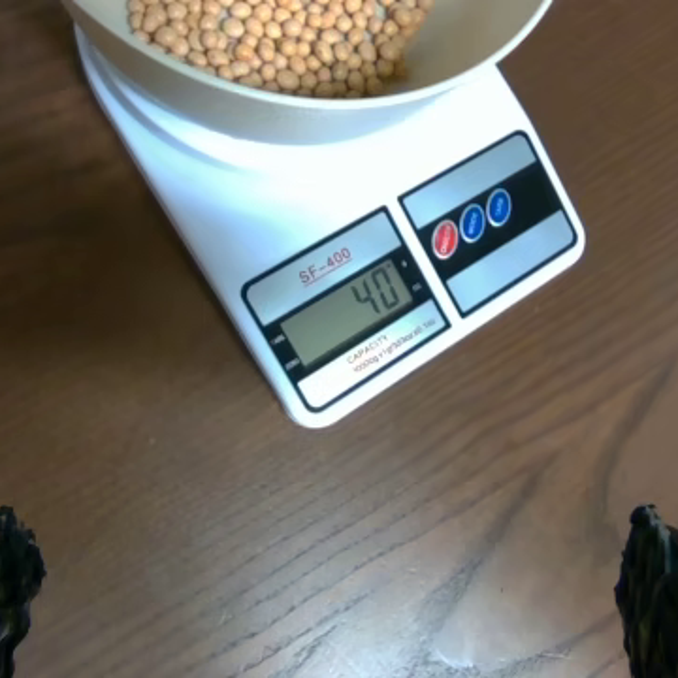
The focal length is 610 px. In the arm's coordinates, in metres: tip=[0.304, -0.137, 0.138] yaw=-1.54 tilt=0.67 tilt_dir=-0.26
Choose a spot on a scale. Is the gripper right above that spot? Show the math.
Scale: pixel (373, 238)
Going straight down, the gripper lands at: (248, 492)
Offset right in the picture ≈ 0.044 m
Offset up in the picture ≈ 0.097 m
Picture right, in the arm's axes = (cos(yaw), sin(yaw)) = (cos(-1.54), sin(-1.54)) = (0.031, -1.000)
Picture up, in the arm's axes = (-sin(yaw), cos(yaw)) = (1.000, 0.031)
Move = offset right * picture right + offset up * picture up = 0.044 * (0.031, -1.000) + 0.097 * (1.000, 0.031) = (0.098, -0.041) m
Goal = tip + move = (0.304, -0.137) + (0.098, -0.041) = (0.402, -0.178) m
Length of the move = sqrt(0.098^2 + (-0.041)^2) = 0.106 m
Lined up (within 0.02 m)? 0.106 >= 0.02, so no
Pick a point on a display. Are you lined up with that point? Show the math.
Display: pixel (373, 298)
Going straight down, the gripper lands at: (248, 492)
Offset right in the picture ≈ 0.044 m
Offset up in the picture ≈ 0.074 m
Picture right, in the arm's axes = (cos(yaw), sin(yaw)) = (cos(-1.54), sin(-1.54)) = (0.031, -1.000)
Picture up, in the arm's axes = (-sin(yaw), cos(yaw)) = (1.000, 0.031)
Move = offset right * picture right + offset up * picture up = 0.044 * (0.031, -1.000) + 0.074 * (1.000, 0.031) = (0.075, -0.042) m
Goal = tip + move = (0.304, -0.137) + (0.075, -0.042) = (0.379, -0.179) m
Length of the move = sqrt(0.075^2 + (-0.042)^2) = 0.086 m
Lined up (within 0.02 m)? 0.086 >= 0.02, so no
